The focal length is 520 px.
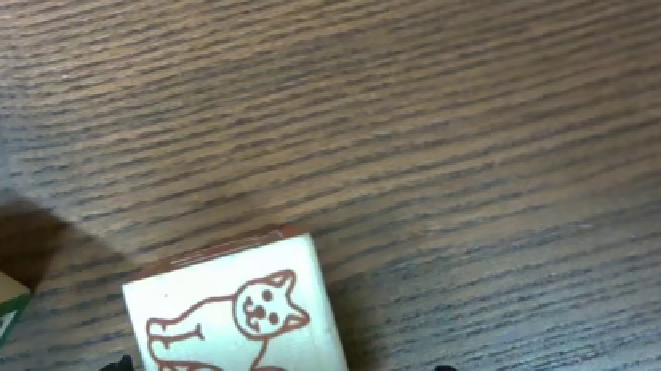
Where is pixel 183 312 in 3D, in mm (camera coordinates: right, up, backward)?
(-21, -18, -73)

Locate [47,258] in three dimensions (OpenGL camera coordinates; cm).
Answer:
(-5.8, -1.5, -10.1)

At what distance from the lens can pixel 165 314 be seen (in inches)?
2.85

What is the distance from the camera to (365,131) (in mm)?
113

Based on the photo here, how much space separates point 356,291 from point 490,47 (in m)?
0.061

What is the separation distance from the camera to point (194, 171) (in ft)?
0.350

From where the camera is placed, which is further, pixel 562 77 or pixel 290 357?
pixel 562 77

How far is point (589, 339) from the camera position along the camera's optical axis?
0.119 m

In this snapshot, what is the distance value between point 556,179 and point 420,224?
0.032 meters

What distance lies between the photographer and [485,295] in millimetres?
116

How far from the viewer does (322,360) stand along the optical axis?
7.8 cm

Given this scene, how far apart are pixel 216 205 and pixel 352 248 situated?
3.0 centimetres

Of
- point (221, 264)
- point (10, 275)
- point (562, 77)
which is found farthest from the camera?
point (562, 77)

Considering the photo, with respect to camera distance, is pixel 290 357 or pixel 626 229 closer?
pixel 290 357

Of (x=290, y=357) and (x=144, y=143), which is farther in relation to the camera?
(x=144, y=143)

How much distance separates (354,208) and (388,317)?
24mm

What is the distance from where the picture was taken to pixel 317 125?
11.1 centimetres

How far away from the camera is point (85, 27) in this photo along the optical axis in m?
0.104

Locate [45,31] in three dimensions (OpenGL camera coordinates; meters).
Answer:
(-0.059, 0.032, -0.103)

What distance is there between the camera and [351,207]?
112 millimetres

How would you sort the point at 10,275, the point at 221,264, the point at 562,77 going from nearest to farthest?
the point at 221,264, the point at 10,275, the point at 562,77

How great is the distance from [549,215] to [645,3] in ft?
0.172

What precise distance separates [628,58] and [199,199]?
100mm
